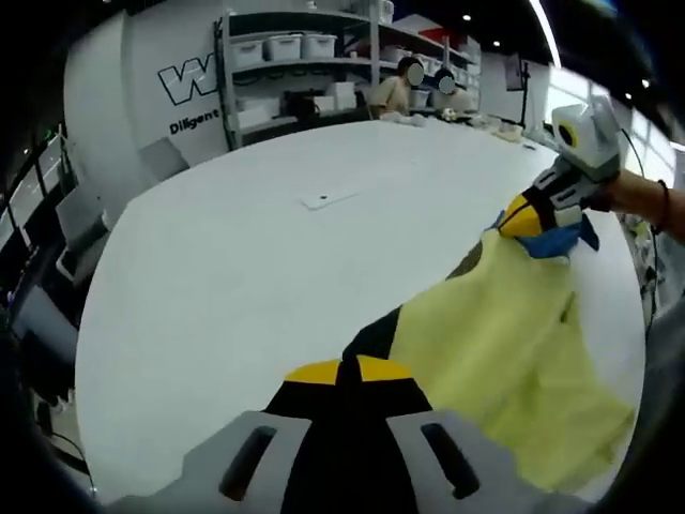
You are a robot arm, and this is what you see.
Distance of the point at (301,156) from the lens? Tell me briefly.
Somewhere near 53.6 cm.
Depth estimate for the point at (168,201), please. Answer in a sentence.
It's 42.2 cm away.
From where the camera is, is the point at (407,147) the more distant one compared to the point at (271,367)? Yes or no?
Yes.
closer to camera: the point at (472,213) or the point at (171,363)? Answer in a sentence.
It's the point at (171,363).
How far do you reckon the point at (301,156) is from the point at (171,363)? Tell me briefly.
~52.9 cm
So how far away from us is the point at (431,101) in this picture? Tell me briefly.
Looks like 260.5 cm.
